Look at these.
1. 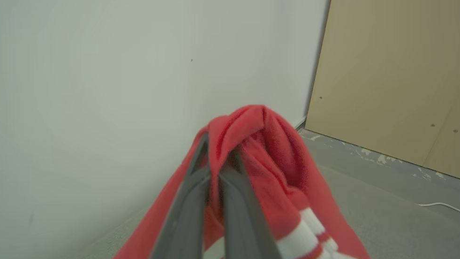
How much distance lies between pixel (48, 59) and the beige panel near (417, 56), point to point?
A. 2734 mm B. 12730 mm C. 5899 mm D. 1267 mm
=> D
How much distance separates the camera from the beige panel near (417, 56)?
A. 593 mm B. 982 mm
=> B
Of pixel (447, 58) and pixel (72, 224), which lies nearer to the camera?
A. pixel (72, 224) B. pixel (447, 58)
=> A
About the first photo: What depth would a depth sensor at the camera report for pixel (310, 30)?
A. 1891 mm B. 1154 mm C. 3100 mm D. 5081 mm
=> B
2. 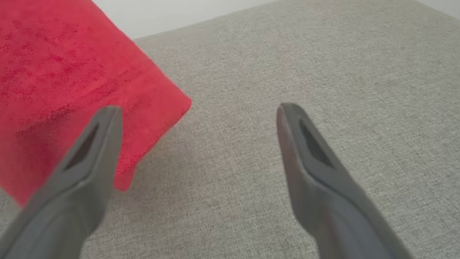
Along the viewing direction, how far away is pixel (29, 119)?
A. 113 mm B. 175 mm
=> B
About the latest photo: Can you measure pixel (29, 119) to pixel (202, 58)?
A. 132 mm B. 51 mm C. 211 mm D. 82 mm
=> C
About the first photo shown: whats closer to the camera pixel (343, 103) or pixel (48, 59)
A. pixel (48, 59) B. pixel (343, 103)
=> A
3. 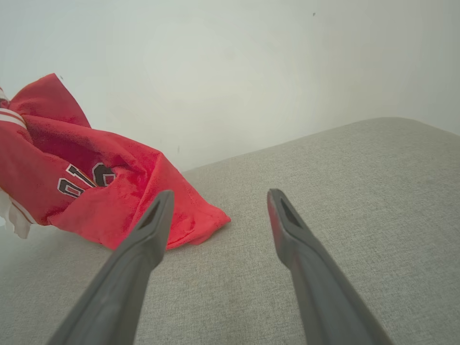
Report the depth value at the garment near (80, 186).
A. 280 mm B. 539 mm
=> A
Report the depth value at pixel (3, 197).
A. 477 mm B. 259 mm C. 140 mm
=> B
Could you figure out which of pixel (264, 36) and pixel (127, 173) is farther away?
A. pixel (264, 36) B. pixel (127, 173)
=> A
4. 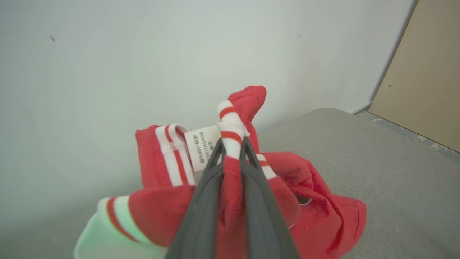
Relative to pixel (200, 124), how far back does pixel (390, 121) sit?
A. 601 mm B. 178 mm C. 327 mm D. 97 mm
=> A
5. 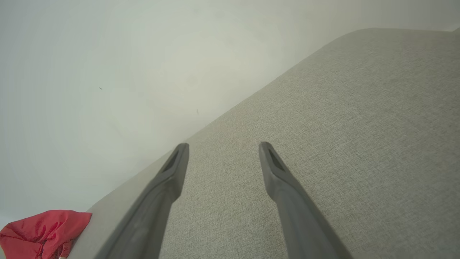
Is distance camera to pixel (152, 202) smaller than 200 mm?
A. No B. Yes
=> B
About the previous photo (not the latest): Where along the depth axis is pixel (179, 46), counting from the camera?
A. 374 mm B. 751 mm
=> A
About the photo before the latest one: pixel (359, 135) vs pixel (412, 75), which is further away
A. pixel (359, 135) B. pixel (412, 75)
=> B
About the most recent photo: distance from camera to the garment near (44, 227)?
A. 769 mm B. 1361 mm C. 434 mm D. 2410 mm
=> C
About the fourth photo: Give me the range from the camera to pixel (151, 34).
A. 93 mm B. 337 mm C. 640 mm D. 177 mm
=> B
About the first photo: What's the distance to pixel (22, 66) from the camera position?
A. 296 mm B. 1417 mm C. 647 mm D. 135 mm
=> A
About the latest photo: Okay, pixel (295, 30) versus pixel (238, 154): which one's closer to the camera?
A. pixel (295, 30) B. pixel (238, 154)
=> B
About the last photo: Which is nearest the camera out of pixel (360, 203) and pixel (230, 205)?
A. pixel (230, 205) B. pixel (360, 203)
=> B
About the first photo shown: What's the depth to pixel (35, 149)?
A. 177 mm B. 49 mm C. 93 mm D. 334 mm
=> D
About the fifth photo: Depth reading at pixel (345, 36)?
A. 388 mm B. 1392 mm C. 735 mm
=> A
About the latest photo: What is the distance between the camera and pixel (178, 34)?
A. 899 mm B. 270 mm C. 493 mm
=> C
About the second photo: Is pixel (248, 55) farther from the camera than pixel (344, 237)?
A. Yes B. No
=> A
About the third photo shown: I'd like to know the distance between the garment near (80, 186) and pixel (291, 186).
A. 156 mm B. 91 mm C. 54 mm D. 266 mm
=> D
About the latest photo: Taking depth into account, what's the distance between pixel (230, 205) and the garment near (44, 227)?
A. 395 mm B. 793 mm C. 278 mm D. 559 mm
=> D
